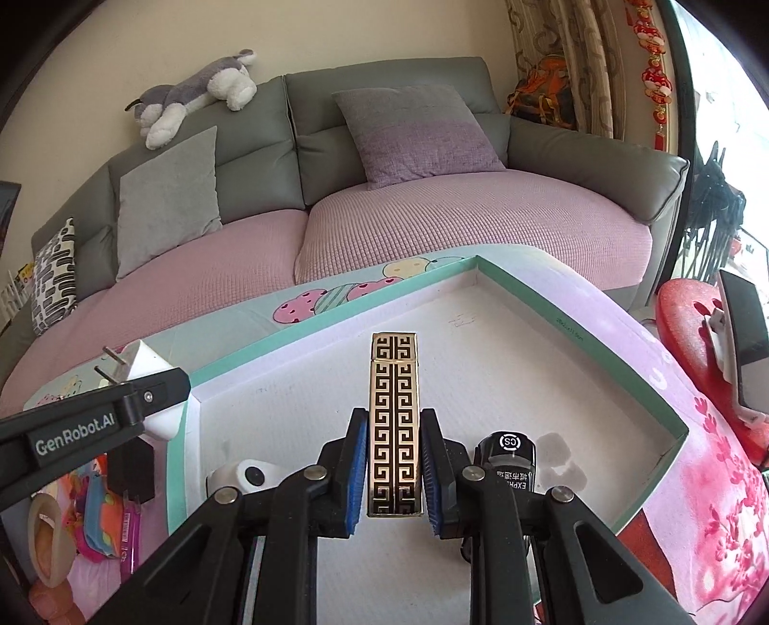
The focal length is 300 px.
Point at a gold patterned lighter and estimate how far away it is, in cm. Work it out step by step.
Location: (394, 423)
Endpoints: (369, 424), (418, 424)
Size in the image = 418 - 369 = 49 px
Physical size ≈ 1.9 cm
Distance = focal length × physical size / size in the image = 300 × 1.9 / 49 = 11.6 cm
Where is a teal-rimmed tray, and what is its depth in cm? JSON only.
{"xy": [567, 327], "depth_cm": 18.5}
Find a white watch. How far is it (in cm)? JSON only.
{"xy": [241, 476], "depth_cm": 10.7}
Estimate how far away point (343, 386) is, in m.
0.211
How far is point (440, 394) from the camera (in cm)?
19.2
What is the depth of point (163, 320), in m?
0.377
